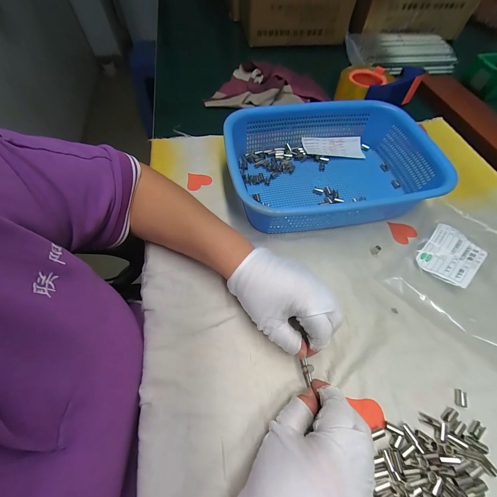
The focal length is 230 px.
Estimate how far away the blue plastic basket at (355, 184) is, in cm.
34.9
